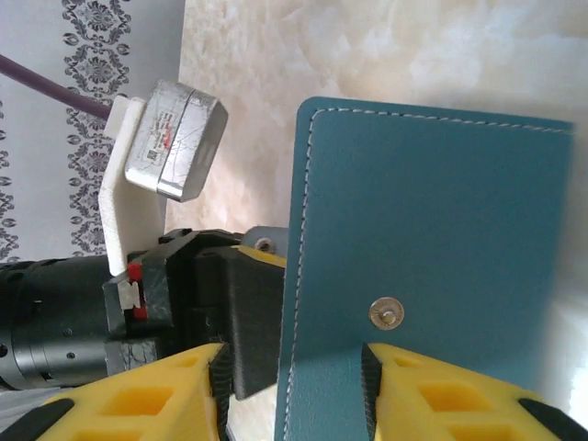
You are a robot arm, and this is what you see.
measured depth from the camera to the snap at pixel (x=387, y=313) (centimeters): 8.6
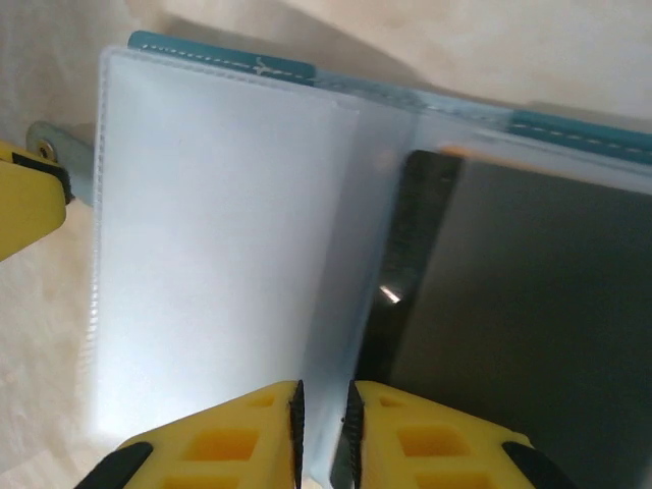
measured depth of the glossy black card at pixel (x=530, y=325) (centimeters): 7.5
